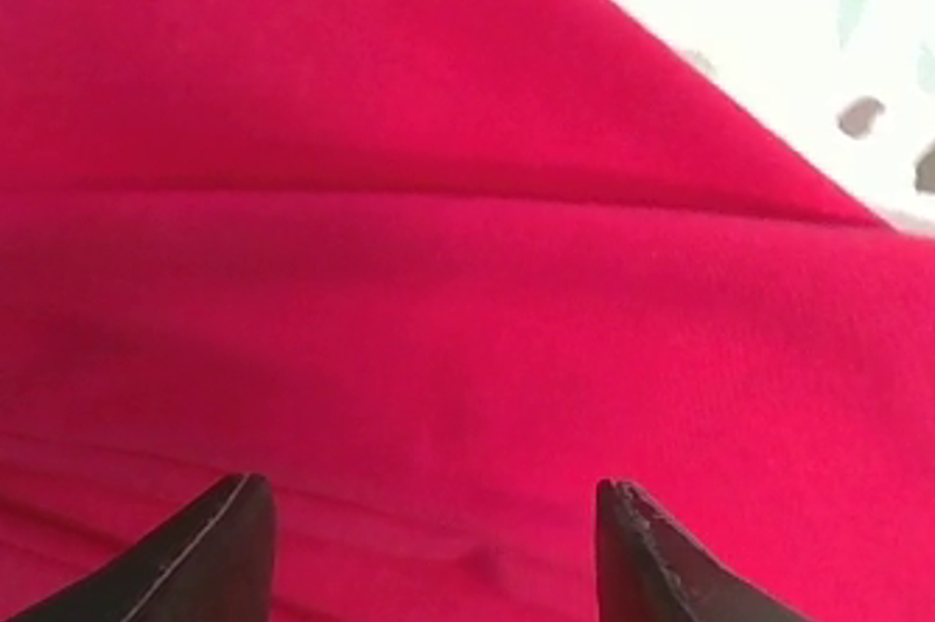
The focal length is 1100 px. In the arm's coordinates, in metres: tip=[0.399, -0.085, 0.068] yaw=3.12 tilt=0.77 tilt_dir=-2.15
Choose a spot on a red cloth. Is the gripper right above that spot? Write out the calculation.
Red cloth: pixel (85, 133)
Where the gripper would land: (304, 398)
Gap right in the picture: about -0.035 m
Gap up in the picture: about 0.047 m
Picture right, in the arm's axes = (cos(yaw), sin(yaw)) = (cos(3.12), sin(3.12)) = (-1.000, 0.022)
Picture up, in the arm's axes = (-sin(yaw), cos(yaw)) = (-0.022, -1.000)
Move = gap right * picture right + gap up * picture up = -0.035 * (-1.000, 0.022) + 0.047 * (-0.022, -1.000) = (0.034, -0.048) m
Target = tip + move = (0.399, -0.085) + (0.034, -0.048) = (0.433, -0.133) m
Length of the move = sqrt(0.034^2 + (-0.048)^2) = 0.059 m
Lined up (within 0.02 m)? 0.059 >= 0.02, so no
